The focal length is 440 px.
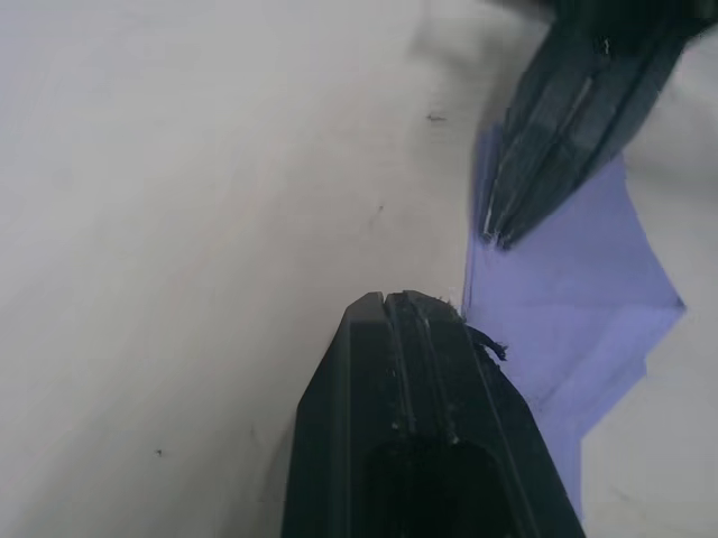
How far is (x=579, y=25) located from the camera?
0.109 meters

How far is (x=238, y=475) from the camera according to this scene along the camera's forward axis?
80 mm

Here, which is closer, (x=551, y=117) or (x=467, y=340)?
(x=467, y=340)

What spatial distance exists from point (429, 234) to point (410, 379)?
0.195ft

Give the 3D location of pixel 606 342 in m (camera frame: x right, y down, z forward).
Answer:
(0.055, 0.017, 0.098)

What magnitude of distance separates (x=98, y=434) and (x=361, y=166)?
9.2 cm

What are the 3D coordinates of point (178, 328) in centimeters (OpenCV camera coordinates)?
(-4.0, 1.3, 9.7)

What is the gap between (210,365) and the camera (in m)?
0.092

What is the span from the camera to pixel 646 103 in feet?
0.343

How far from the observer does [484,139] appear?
0.137m

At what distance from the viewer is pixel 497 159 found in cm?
12.4

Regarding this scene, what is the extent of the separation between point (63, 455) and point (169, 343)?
0.027 m

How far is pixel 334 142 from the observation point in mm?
134

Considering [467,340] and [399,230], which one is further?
[399,230]

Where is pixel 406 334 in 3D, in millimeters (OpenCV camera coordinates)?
(7, 10, 69)

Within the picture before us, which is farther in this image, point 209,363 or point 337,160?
point 337,160

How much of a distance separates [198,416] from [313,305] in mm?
33

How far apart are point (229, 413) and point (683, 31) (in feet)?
0.439

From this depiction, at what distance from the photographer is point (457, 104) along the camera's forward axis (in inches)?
5.77

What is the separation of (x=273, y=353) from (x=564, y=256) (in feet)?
0.247

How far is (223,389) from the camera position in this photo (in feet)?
0.293
